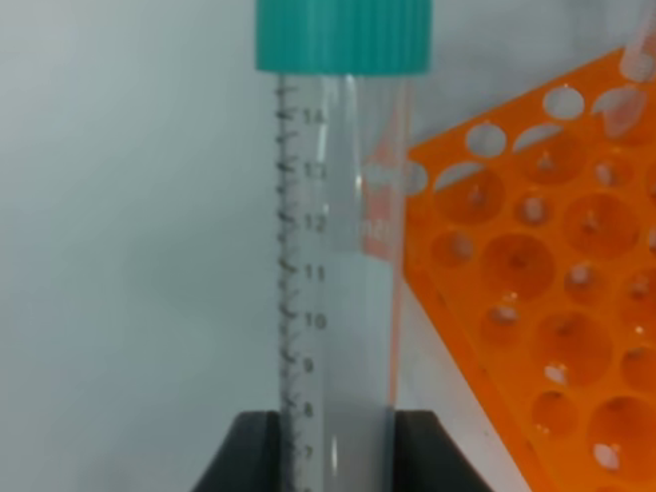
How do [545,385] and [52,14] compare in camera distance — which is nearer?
[545,385]

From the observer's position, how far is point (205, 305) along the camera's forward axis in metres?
0.36

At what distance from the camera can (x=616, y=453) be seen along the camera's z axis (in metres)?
0.29

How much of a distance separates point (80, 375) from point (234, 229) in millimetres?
94

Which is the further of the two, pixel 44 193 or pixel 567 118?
pixel 44 193

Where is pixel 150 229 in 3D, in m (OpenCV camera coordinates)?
(-0.081, -0.008, 0.367)

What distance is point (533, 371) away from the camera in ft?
0.94

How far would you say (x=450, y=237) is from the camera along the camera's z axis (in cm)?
30.3

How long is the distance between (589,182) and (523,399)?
0.278 ft

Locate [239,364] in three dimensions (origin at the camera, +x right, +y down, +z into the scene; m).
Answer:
(-0.039, 0.052, 0.350)

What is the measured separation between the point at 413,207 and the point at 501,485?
0.388 feet

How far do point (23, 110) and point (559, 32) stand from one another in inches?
9.88

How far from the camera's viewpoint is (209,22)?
379 mm

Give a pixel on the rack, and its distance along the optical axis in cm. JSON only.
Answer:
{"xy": [601, 342], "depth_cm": 28.7}

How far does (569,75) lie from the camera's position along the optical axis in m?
0.31

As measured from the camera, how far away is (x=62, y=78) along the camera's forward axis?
0.38 meters

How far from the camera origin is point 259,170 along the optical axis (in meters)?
0.37
